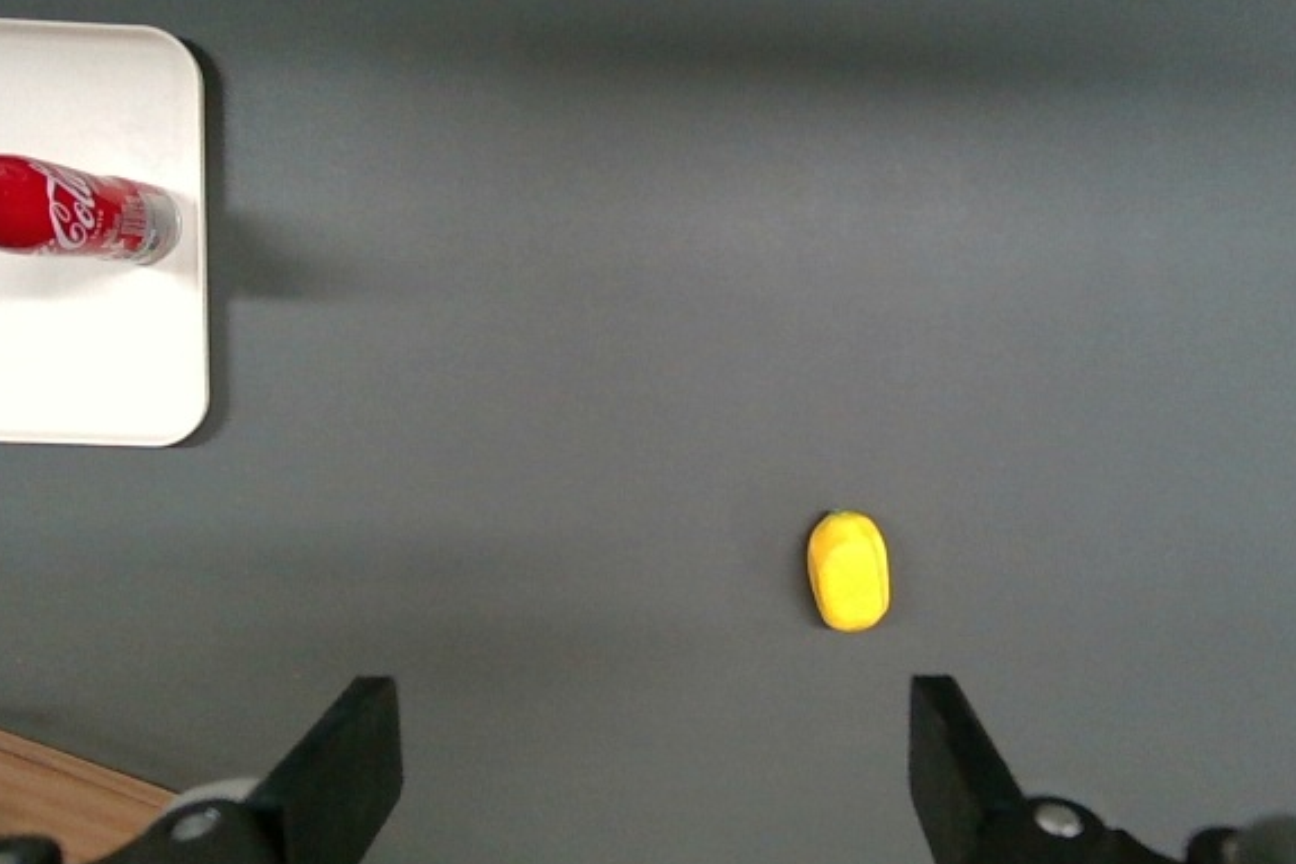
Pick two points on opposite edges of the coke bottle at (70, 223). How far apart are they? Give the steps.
True size ≈ 4.4 cm
Edge pixels: (68, 252), (76, 171)
Size in pixels = √((76 − 68)² + (252 − 171)²) = 81 px
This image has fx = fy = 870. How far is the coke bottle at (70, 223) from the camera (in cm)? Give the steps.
Depth = focal length × true size ÷ size in pixels = 870 × 4.4 ÷ 81 = 47.3 cm
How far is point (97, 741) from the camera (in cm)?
59.3
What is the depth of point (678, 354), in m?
0.579
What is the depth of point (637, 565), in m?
0.594
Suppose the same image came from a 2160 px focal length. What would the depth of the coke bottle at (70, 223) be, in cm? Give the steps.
Depth = focal length × true size ÷ size in pixels = 2160 × 4.4 ÷ 81 = 117.3 cm
